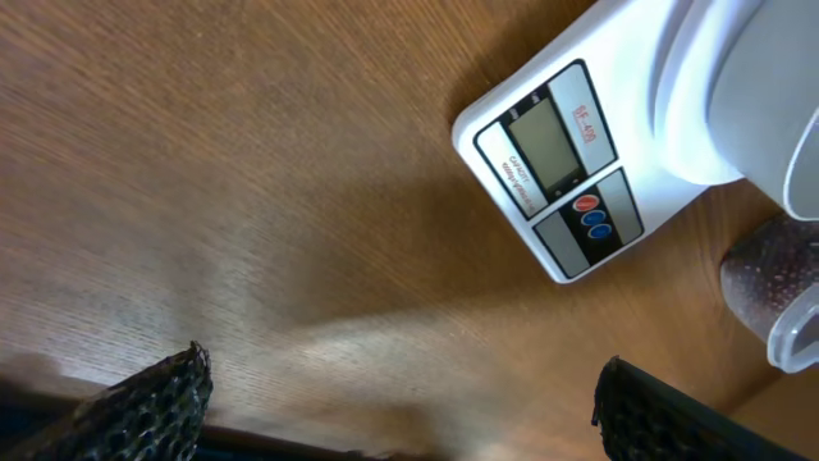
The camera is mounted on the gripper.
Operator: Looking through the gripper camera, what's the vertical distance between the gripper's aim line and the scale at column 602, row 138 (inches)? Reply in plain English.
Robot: Seen from the wrist camera, the scale sits off the gripper axis vertically, at 0.9 inches up.
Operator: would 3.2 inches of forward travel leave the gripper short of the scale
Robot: yes
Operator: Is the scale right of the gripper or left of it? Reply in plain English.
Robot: For alignment with the scale, the direction of travel is right.
